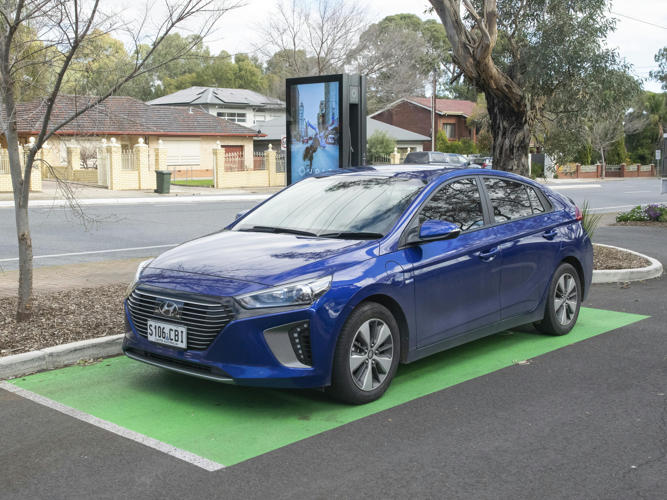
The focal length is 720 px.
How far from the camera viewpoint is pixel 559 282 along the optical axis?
22.4ft

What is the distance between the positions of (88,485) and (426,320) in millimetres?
2630

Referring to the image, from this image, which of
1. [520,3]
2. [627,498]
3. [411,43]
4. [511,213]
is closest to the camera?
[627,498]

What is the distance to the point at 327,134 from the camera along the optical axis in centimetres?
1130

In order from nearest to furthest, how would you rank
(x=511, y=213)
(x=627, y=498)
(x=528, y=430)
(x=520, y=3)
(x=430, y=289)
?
(x=627, y=498)
(x=528, y=430)
(x=430, y=289)
(x=511, y=213)
(x=520, y=3)

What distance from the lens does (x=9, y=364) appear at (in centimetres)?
559

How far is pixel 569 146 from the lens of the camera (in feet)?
45.0

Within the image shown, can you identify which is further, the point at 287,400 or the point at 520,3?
the point at 520,3

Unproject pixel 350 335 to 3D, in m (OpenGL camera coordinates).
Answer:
(0.11, -0.56, -4.73)

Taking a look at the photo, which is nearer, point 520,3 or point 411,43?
point 520,3

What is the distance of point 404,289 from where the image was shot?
5115 millimetres

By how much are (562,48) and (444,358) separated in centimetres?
742

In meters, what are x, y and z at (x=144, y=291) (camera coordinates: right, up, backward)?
(-1.33, -0.29, -5.04)

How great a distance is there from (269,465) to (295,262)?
1.41 meters

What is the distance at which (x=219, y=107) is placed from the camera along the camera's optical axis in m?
63.3

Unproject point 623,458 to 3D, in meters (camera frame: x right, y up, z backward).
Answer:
(1.65, -1.19, -4.11)

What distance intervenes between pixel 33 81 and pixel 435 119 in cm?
5948

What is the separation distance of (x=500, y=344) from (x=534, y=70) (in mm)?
6518

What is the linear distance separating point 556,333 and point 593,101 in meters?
6.92

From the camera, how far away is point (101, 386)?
5.40 meters

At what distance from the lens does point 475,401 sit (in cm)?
509

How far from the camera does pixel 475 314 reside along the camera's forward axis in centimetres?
582

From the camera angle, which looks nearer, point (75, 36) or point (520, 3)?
point (75, 36)
